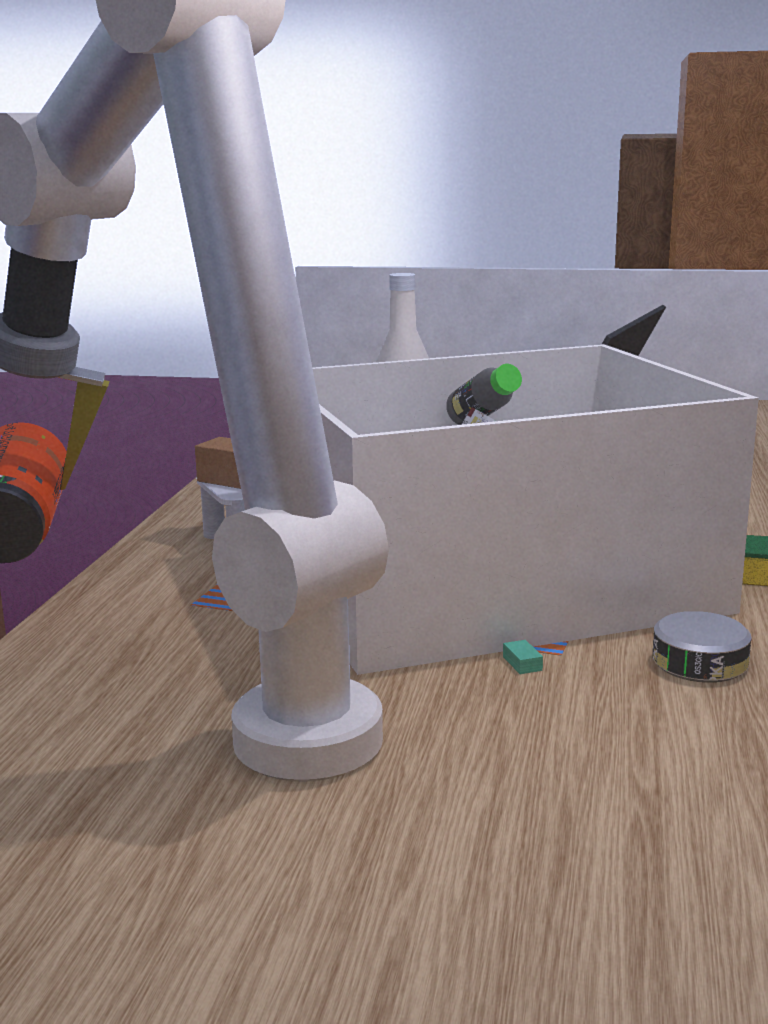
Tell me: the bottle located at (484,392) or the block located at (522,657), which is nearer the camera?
The block

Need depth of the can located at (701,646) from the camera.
102.6 cm

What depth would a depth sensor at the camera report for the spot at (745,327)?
202.6 cm

